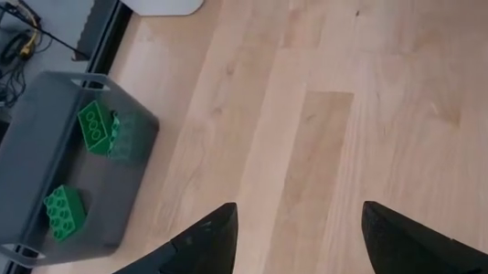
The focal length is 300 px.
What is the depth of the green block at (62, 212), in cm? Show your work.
True size ≈ 4.0 cm
Opposite edges: (48, 217), (82, 206)
Size in the image = √((82 - 48)² + (217 - 206)²) = 36 px
Depth = focal length × true size / size in the image = 300 × 4.0 / 36 = 33.3 cm
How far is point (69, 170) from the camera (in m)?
0.383
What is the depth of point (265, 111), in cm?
31.4
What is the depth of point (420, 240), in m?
0.073
